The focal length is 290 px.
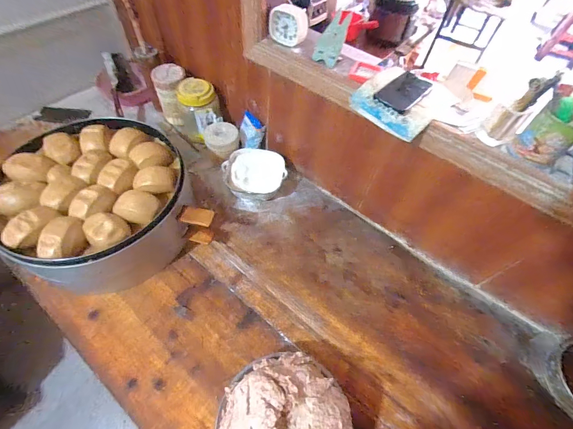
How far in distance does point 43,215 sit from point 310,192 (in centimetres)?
71.0

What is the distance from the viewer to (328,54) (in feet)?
2.364

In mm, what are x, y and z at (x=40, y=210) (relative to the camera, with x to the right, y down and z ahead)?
(-545, -8, 654)

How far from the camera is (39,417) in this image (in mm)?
1047

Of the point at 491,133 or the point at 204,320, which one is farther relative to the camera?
the point at 204,320

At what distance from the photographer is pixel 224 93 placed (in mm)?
1006

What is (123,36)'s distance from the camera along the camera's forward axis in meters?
1.087

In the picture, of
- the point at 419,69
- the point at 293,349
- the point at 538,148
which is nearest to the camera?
the point at 538,148

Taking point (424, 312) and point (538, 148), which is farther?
point (424, 312)

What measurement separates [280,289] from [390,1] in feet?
5.622

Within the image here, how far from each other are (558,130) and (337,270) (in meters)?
0.564

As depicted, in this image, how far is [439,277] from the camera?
83.6cm

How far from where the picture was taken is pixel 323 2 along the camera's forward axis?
163.7 centimetres

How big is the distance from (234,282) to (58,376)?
2.955 feet

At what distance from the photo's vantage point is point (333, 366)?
710mm

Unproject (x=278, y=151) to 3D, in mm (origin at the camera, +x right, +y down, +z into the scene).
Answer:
(-26, -218, 1011)

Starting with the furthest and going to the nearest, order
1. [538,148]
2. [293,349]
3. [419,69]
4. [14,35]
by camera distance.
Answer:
[419,69]
[14,35]
[293,349]
[538,148]

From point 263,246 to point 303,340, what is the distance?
28.0 cm

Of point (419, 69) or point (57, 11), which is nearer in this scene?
point (57, 11)

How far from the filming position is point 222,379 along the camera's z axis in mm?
679

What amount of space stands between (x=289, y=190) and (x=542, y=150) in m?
0.634

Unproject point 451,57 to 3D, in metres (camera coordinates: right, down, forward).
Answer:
(1.155, -1.105, 2.067)

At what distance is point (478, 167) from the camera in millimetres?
610
